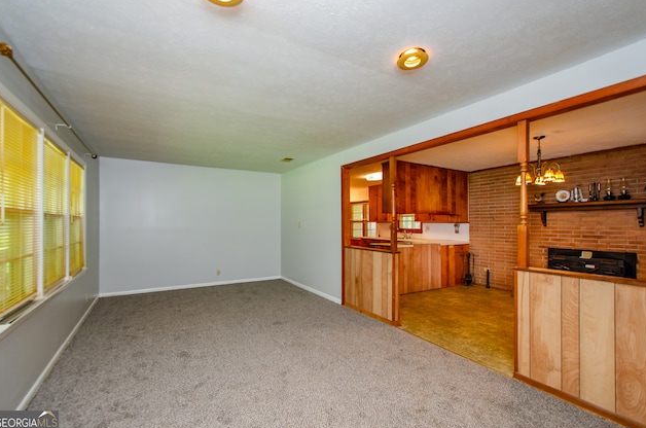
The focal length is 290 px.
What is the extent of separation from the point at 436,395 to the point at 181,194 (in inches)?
208

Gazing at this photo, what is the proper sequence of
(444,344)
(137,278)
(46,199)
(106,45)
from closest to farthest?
(106,45) < (46,199) < (444,344) < (137,278)

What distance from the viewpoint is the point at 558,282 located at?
221cm

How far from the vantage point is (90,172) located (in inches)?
171

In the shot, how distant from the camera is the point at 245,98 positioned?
8.75ft

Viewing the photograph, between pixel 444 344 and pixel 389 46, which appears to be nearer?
pixel 389 46

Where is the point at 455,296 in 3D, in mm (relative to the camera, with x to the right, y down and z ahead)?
(2275, 1425, 4988)

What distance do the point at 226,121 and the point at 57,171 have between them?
170cm

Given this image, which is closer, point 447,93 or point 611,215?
point 447,93

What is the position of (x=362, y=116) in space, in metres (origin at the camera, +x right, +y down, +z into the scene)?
(0.43, -1.05, 3.12)

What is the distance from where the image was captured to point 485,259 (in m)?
5.79

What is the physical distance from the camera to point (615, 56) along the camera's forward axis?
1.92 m

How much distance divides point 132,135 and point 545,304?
4789mm

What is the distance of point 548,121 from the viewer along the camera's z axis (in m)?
2.94

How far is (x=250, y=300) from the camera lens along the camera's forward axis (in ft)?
15.5

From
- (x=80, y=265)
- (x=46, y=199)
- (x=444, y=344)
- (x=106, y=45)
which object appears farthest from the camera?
(x=80, y=265)

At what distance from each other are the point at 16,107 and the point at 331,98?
2237 mm

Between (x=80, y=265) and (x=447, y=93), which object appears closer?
(x=447, y=93)

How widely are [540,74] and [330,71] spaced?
5.29 feet

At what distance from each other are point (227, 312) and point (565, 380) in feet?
12.2

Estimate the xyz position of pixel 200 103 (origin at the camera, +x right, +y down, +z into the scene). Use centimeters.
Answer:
(-118, -106, 277)

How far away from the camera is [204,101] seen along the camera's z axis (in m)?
2.73

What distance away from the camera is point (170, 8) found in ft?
5.08
